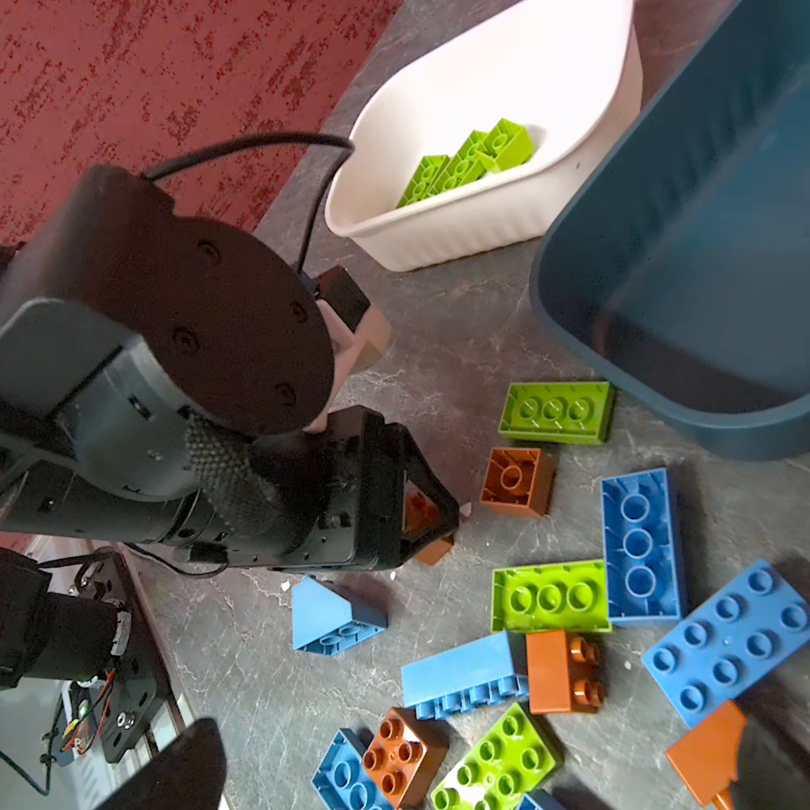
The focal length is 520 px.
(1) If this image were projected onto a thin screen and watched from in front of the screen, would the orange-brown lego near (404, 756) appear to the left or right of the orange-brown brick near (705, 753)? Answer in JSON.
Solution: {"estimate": "left"}
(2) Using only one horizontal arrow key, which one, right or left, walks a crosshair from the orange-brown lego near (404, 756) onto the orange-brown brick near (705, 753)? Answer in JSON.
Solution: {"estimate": "right"}
